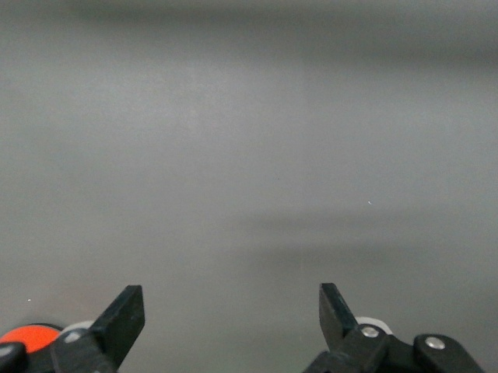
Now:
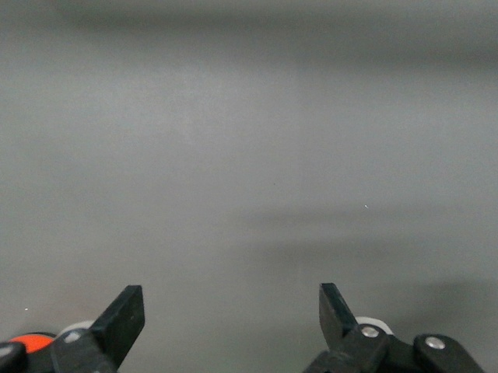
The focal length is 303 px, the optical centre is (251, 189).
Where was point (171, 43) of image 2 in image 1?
[179, 36]
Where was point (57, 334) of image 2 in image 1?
[58, 326]
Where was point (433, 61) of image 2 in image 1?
[438, 59]
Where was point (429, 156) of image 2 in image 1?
[432, 154]
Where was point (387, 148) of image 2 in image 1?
[391, 145]
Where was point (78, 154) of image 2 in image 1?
[84, 145]
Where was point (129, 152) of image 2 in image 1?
[134, 145]
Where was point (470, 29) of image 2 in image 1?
[474, 28]
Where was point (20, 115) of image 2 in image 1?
[27, 105]
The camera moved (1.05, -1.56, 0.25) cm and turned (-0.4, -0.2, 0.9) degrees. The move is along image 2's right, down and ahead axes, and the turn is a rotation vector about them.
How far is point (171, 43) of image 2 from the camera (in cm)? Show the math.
Same point in image 1: (179, 36)
Lens distortion: small
Without the rotation = (179, 36) rotated by (0.4, 0.2, -0.9) degrees = (177, 35)
Shift in y = 35 - 43 = -8 px, too small to triangulate
Depth ~ 54.5 cm
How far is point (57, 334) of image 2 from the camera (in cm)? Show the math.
Same point in image 1: (58, 326)
Lens distortion: small
Without the rotation = (58, 326) rotated by (0.4, 0.2, -0.9) degrees = (62, 326)
Shift in y = 326 - 334 = -8 px, too small to triangulate
Depth ~ 62.0 cm
